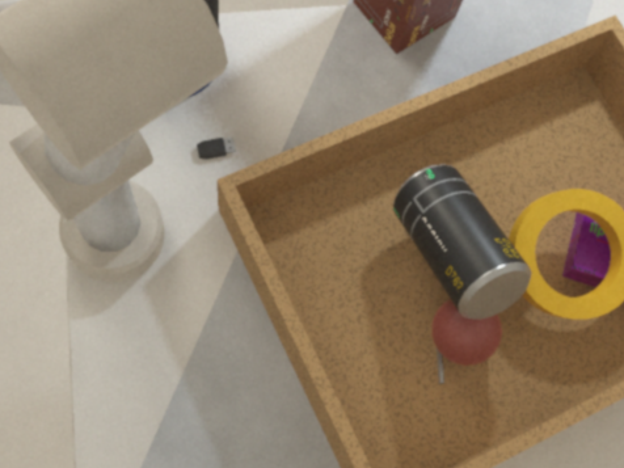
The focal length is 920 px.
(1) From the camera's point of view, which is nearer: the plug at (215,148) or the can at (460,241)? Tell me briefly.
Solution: The can is the nearer one.
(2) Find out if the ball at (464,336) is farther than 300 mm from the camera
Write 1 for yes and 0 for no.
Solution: 1
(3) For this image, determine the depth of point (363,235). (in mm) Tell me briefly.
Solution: Point (363,235) sits about 833 mm away.
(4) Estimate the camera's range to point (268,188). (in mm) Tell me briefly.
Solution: It's 805 mm away.
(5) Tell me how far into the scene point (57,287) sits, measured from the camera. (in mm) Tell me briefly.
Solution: Approximately 1754 mm.
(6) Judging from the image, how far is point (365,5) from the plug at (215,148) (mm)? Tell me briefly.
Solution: Just about 207 mm.
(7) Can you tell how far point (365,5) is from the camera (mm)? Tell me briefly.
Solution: About 892 mm.
